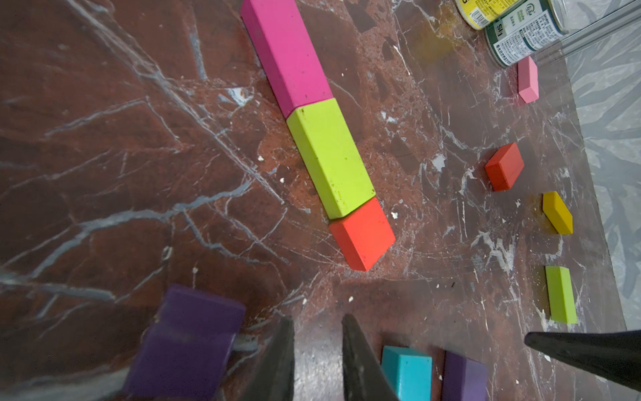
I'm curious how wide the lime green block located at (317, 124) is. 32 mm
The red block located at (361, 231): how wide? 33 mm
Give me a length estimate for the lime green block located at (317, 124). 59 mm
